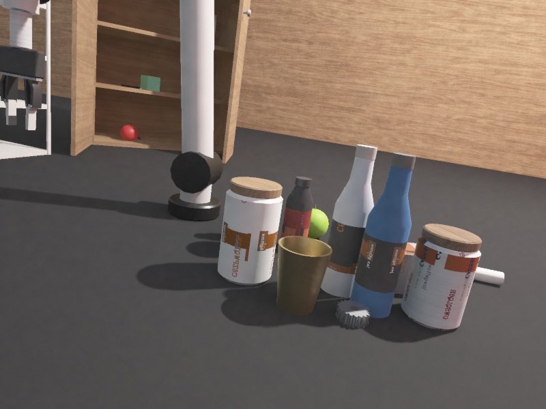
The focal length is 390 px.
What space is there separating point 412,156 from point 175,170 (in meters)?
0.506

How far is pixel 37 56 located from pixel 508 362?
102.8 centimetres

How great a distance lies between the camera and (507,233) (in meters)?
1.147

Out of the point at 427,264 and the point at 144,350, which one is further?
the point at 427,264

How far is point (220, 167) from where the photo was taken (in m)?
0.888

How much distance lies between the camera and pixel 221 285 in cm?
57.7

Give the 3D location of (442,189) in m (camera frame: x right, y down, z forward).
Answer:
(0.783, -0.068, 1.781)

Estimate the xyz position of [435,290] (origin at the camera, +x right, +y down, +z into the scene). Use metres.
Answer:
(0.221, 0.117, 0.525)

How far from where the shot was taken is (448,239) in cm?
51.0

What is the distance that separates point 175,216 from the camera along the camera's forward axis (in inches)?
33.34

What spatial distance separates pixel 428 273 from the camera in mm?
528

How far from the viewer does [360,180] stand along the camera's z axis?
22.20 inches

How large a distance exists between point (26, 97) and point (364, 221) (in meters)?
0.797

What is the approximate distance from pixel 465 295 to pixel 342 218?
19.6cm

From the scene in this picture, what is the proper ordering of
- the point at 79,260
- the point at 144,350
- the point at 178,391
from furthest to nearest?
the point at 79,260 → the point at 144,350 → the point at 178,391

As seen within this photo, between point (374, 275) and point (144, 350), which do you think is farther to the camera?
point (374, 275)

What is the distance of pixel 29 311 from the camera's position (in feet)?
1.467

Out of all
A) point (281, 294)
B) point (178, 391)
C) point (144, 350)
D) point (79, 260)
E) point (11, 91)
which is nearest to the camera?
point (178, 391)

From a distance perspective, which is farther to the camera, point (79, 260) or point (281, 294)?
point (79, 260)

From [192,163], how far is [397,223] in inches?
18.34

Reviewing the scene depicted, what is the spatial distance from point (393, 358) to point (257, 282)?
219 millimetres

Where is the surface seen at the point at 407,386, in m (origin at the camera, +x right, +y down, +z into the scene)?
(0.144, 0.196, 0.415)

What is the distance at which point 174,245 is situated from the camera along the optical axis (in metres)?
0.697
